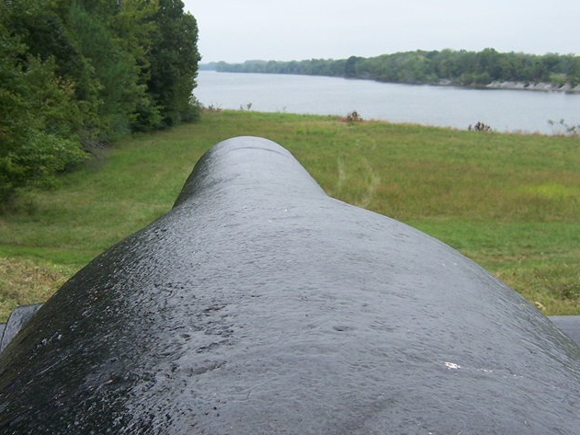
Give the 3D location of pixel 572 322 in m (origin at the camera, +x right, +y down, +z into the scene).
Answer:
(0.80, 0.30, 2.17)

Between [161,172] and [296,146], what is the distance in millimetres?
12351

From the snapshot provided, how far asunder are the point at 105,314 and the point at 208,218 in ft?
2.08

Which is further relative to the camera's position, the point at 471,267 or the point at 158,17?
the point at 158,17

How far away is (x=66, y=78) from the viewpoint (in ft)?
91.3

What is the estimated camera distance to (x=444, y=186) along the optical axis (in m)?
22.6

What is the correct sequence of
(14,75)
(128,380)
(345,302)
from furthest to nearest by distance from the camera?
(14,75) > (345,302) > (128,380)

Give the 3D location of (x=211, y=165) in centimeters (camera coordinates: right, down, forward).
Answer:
(-35, -23, 334)

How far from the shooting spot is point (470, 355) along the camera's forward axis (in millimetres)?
1084

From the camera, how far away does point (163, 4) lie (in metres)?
51.6

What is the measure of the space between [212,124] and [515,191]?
33.4 metres

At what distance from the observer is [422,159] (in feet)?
100

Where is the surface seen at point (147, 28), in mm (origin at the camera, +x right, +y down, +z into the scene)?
(-8378, -11128, 43414)

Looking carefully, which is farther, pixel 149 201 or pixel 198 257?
pixel 149 201

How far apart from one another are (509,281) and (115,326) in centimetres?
869

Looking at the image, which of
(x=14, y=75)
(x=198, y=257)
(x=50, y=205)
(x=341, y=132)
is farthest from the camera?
(x=341, y=132)

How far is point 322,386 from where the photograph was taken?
0.93 m

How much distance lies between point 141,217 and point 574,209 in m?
10.6

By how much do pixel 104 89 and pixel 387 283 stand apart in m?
33.4

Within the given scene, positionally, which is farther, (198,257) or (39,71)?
(39,71)

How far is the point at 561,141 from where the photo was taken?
4292 cm

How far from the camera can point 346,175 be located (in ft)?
83.6

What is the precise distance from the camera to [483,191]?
70.5 ft
